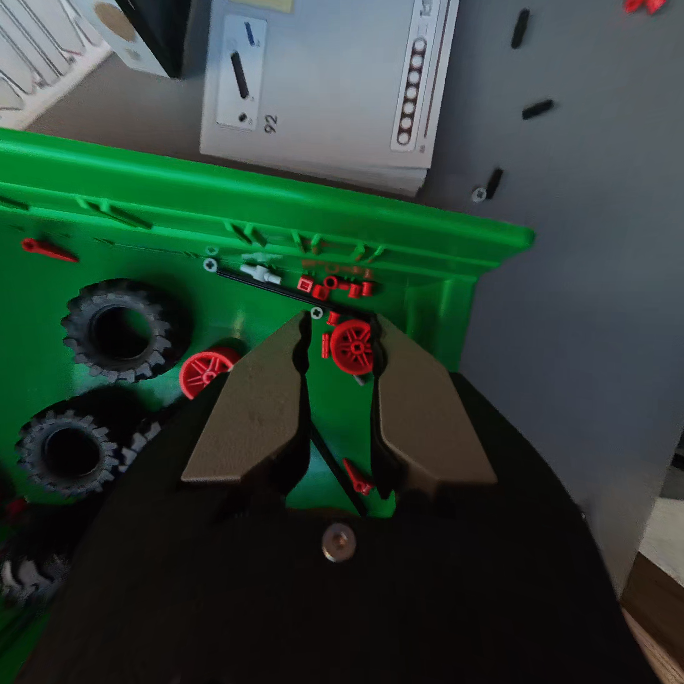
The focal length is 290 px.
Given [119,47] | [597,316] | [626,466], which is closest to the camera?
[119,47]

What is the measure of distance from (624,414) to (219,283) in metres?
0.293

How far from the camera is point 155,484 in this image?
0.062 meters

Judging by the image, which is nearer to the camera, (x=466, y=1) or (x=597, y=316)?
(x=466, y=1)

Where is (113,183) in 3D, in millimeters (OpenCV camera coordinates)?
(-64, -44, 80)

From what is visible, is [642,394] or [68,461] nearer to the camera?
[68,461]

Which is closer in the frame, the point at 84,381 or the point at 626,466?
the point at 84,381

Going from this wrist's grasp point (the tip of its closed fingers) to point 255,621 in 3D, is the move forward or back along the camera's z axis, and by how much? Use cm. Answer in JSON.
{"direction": "back", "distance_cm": 11.1}

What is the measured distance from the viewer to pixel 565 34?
6.54 inches

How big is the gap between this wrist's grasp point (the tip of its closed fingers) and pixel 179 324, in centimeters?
8.9

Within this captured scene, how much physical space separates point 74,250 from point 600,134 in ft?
1.050

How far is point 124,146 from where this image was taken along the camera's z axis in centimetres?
16.0

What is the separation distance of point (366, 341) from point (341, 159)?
10.4cm

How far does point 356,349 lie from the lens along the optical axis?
0.552 feet

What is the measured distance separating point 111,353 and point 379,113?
0.196 meters

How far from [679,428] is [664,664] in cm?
54.2

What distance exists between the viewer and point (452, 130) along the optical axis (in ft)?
0.560

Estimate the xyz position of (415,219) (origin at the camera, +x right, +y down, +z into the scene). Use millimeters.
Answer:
(20, -34, 79)

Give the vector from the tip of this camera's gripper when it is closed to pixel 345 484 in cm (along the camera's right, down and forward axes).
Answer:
(0.3, 11.1, 4.1)

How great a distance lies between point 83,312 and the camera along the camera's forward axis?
145 mm

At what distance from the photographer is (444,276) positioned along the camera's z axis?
0.132 metres

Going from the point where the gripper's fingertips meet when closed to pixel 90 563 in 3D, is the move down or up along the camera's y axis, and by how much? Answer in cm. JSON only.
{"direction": "down", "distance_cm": 5.4}

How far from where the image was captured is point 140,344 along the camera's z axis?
0.562ft

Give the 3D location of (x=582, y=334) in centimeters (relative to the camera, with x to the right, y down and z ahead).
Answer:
(16.4, -0.5, 19.6)

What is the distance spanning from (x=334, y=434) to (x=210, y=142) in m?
0.189

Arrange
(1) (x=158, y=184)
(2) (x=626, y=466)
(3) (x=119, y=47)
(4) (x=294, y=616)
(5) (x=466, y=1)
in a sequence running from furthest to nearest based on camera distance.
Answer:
(2) (x=626, y=466) → (5) (x=466, y=1) → (3) (x=119, y=47) → (1) (x=158, y=184) → (4) (x=294, y=616)

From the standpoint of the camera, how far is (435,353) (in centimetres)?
14.0
